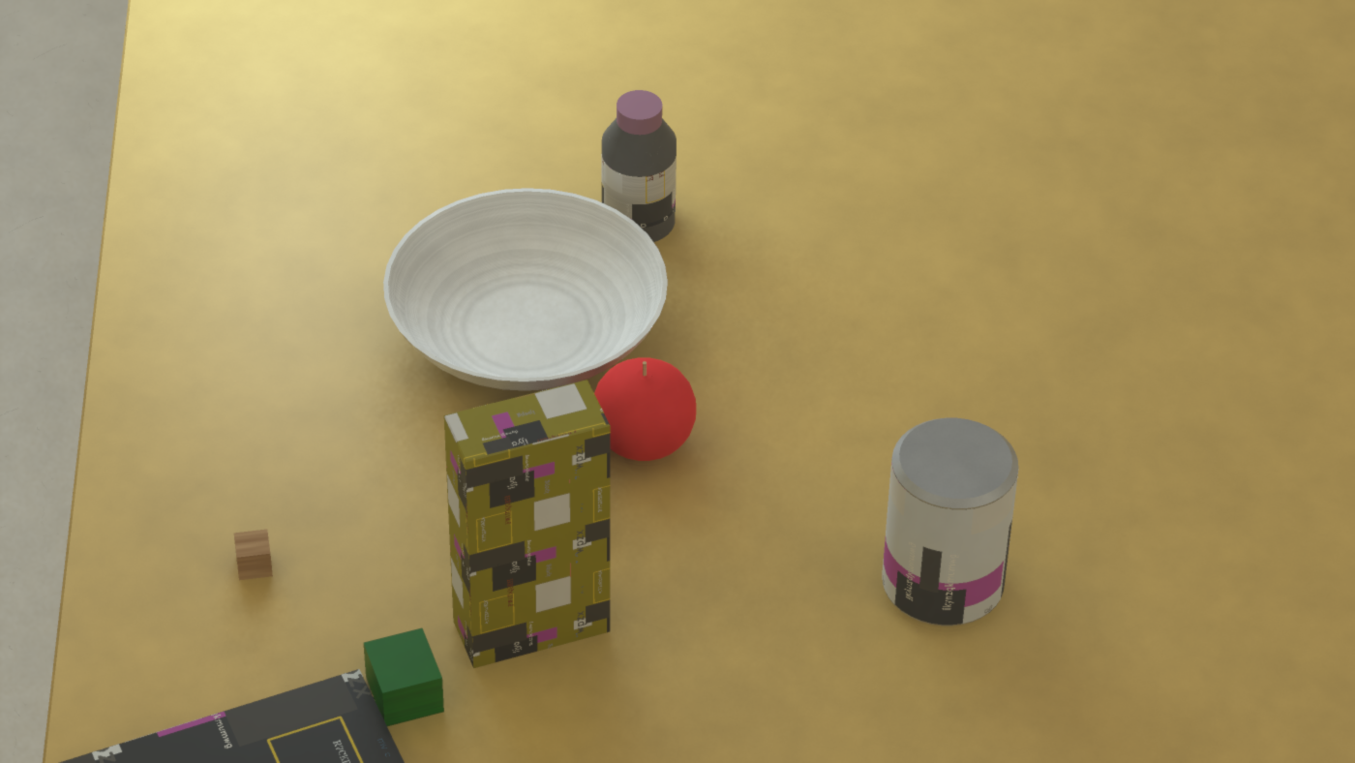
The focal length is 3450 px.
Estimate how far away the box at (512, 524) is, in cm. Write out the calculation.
True size ≈ 9.2 cm
Edge pixels: (449, 527), (610, 520)
Size in pixels = √((610 - 449)² + (527 - 520)²) = 161 px
Depth = focal length × true size / size in pixels = 3450 × 9.2 / 161 = 197.1 cm
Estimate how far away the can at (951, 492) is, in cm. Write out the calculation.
True size ≈ 12.6 cm
Edge pixels: (941, 625), (958, 418)
Size in pixels = √((958 - 941)² + (625 - 418)²) = 208 px
Depth = focal length × true size / size in pixels = 3450 × 12.6 / 208 = 209.0 cm
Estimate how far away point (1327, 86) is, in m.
2.434
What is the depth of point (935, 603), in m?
2.049
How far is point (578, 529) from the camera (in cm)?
198.5
